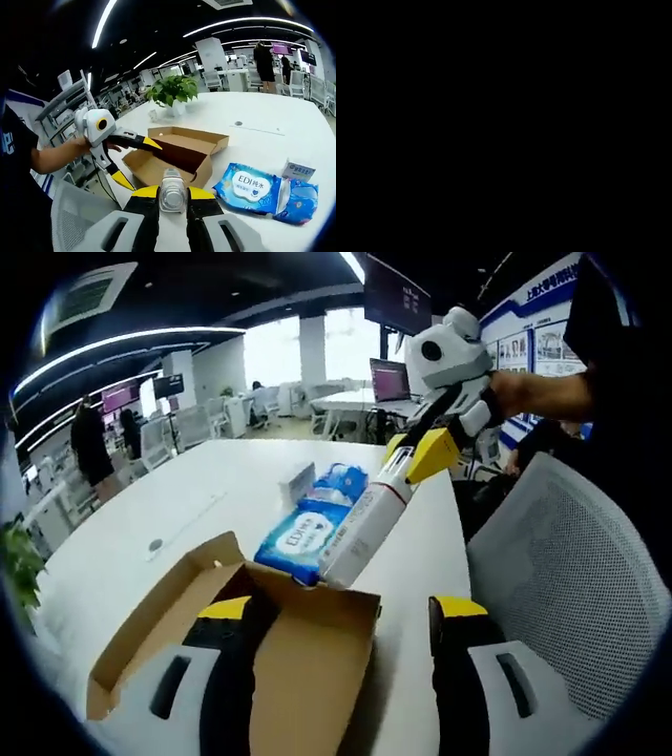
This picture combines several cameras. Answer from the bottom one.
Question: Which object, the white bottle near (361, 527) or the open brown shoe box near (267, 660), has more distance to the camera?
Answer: The open brown shoe box

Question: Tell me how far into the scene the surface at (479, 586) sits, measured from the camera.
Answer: 287 millimetres

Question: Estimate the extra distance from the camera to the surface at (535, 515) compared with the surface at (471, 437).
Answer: 70 millimetres

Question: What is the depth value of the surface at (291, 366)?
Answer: 4432 millimetres

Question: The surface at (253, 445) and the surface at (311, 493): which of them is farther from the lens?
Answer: The surface at (253, 445)

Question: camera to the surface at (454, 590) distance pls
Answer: 282 millimetres

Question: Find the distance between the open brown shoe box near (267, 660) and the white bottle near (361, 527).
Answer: 200 millimetres

